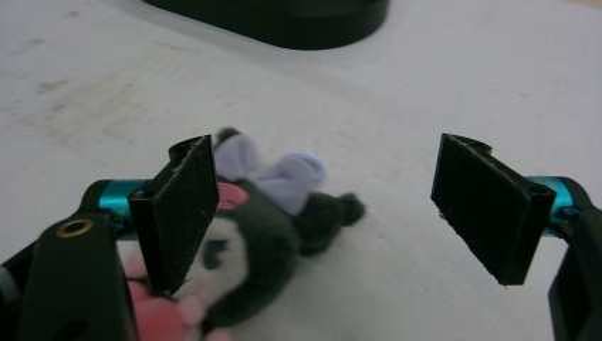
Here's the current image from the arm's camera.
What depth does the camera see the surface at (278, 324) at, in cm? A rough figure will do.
14 cm
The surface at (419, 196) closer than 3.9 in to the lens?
No
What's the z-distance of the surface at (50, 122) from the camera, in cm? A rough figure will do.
22 cm
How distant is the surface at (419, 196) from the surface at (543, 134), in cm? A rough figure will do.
10 cm
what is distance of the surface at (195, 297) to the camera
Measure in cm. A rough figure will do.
11 cm
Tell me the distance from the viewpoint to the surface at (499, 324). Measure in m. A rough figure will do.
0.14 m
